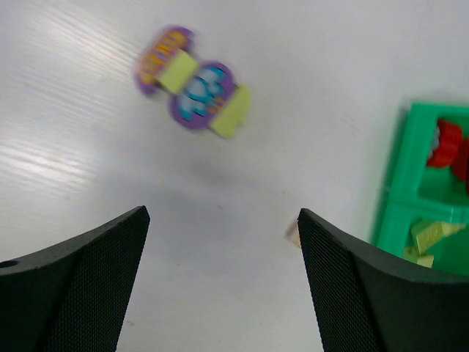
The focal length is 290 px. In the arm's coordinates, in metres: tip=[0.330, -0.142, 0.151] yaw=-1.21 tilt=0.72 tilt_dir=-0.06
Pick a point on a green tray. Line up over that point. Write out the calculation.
Green tray: at (415, 183)
Where the gripper would land: (178, 163)
Gap right in the picture ≈ 0.271 m
Gap up in the picture ≈ -0.032 m
Picture right, in the arm's axes = (cos(yaw), sin(yaw)) = (cos(-1.21), sin(-1.21)) = (0.353, -0.936)
Picture up, in the arm's axes = (-sin(yaw), cos(yaw)) = (0.936, 0.353)
Move = gap right × picture right + gap up × picture up = 0.271 × (0.353, -0.936) + (-0.032) × (0.936, 0.353) = (0.066, -0.265) m
New position = tip + move = (0.330, -0.142) + (0.066, -0.265) = (0.396, -0.407) m
Length of the move = √(0.066² + (-0.265)²) = 0.273 m
Lined up to begin with (within 0.02 m)? 0.273 ≥ 0.02, so no
